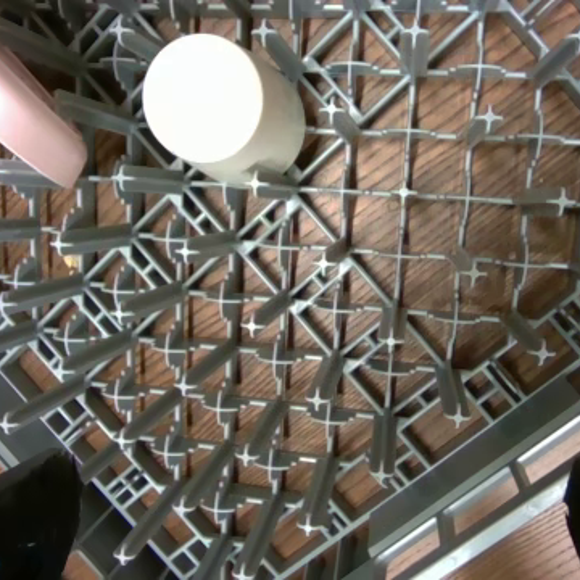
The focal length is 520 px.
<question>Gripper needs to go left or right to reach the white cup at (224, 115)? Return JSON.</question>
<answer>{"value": "left"}</answer>
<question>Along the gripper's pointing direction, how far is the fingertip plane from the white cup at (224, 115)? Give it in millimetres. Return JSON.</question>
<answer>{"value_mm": 178}</answer>
